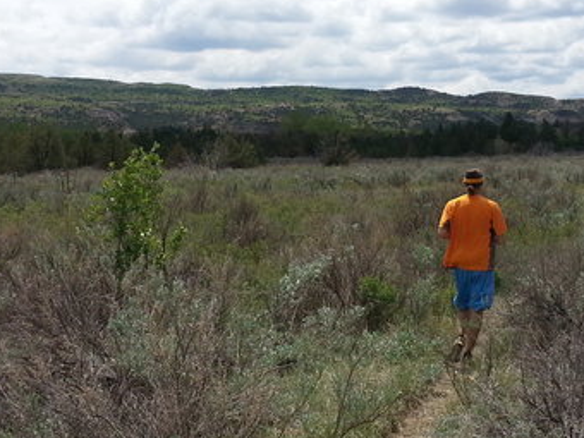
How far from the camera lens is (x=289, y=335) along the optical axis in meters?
8.46

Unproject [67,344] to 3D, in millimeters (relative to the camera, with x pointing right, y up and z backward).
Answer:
(-1408, -790, -5890)

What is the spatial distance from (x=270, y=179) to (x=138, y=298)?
23.9 metres

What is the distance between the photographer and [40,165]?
45.4 m

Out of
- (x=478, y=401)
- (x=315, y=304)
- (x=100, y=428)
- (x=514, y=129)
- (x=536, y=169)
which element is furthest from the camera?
(x=514, y=129)

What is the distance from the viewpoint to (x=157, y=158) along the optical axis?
876 cm

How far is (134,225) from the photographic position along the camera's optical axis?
841 cm

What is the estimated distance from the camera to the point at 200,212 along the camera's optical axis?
18.4 m

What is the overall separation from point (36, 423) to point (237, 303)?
3134 millimetres

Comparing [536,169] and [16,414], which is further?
[536,169]

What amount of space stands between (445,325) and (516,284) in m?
0.93

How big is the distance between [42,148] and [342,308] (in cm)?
3808

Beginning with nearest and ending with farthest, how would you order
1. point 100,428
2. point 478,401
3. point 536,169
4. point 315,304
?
1. point 100,428
2. point 478,401
3. point 315,304
4. point 536,169

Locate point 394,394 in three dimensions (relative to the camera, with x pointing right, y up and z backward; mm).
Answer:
(761, -1304, -6919)

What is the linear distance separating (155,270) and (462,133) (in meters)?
47.7

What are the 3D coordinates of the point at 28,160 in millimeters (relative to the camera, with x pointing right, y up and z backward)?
(-12772, 2818, -45558)

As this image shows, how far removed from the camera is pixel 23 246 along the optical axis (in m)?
11.0

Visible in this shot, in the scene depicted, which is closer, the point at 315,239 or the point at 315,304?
the point at 315,304

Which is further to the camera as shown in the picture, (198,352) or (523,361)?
(523,361)

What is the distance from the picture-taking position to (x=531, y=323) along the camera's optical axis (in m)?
8.38

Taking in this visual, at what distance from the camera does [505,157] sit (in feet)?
158

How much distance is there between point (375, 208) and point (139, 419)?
43.2 ft

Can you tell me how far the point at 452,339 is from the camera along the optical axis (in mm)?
9280
